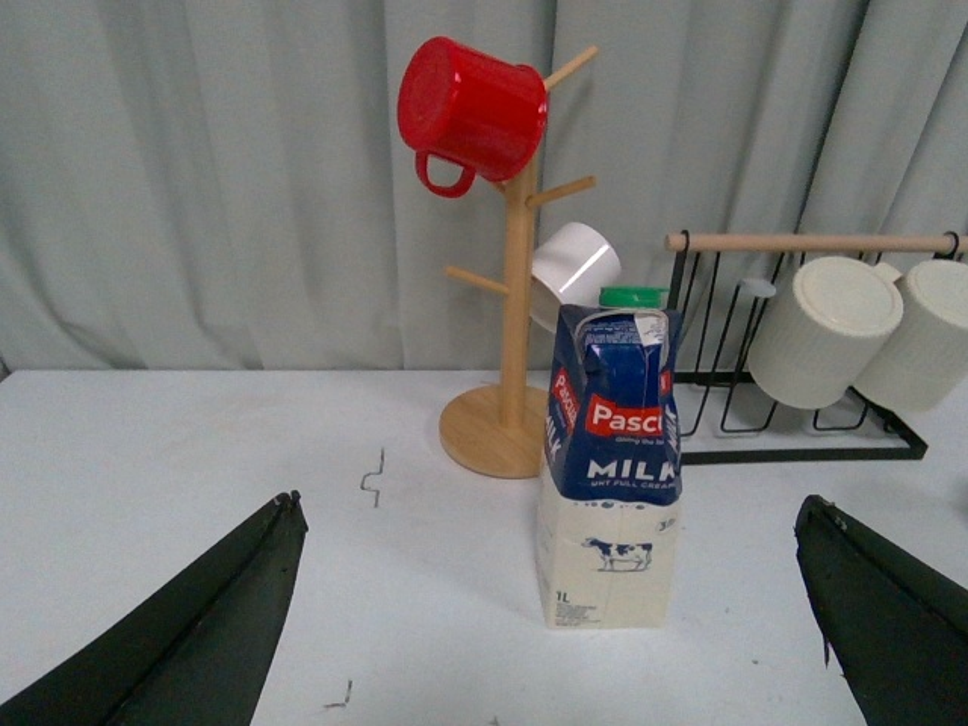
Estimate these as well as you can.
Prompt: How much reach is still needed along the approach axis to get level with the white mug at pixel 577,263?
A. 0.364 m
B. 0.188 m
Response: A.

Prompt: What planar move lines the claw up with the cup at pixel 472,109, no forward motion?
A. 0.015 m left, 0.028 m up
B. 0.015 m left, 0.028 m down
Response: A.

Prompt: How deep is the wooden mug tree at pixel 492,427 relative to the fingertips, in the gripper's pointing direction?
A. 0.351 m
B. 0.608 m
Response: A.

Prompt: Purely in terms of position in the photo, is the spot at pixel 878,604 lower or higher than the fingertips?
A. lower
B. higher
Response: A.

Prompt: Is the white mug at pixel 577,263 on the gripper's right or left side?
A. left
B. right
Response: B.

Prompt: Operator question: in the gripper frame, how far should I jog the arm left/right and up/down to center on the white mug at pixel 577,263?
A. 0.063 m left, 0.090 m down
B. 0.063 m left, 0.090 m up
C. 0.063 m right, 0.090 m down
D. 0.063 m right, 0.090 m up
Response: C.

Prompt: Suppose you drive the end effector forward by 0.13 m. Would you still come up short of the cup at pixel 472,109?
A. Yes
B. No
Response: A.

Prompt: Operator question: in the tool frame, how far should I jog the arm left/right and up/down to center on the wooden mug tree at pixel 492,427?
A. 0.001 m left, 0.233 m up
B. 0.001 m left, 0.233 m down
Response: B.

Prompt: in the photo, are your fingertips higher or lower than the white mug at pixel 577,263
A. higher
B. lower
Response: B.

